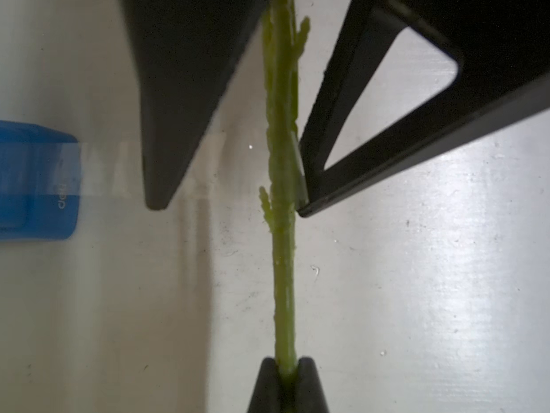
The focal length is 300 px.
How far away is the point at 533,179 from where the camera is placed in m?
0.151

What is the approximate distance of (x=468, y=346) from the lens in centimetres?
14.9

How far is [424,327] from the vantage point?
150 mm

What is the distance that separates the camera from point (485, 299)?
150 millimetres

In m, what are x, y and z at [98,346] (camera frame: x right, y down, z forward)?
(-0.091, 0.068, 0.157)

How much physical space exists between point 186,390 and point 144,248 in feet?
0.234

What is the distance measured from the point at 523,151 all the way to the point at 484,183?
27 mm

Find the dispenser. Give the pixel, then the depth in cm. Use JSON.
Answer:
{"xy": [3, 183], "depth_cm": 12.6}

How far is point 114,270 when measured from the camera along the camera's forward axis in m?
0.159

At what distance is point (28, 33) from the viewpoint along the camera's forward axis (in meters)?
0.166

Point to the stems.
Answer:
(282, 266)

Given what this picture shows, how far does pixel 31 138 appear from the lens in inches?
5.40

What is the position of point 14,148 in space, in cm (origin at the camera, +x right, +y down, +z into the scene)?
(-11.0, -2.3, 13.1)

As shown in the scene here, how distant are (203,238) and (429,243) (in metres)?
0.119

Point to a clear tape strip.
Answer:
(105, 169)

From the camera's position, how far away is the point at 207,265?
157 millimetres
